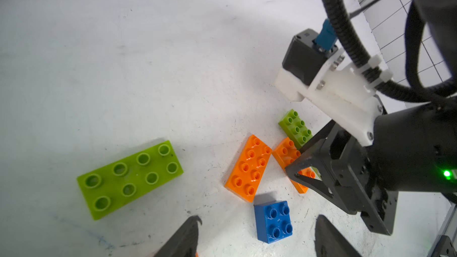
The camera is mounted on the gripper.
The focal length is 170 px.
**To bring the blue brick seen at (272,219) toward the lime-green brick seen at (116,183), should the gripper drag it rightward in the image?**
no

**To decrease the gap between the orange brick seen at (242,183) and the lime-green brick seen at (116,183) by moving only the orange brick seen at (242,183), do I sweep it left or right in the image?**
left

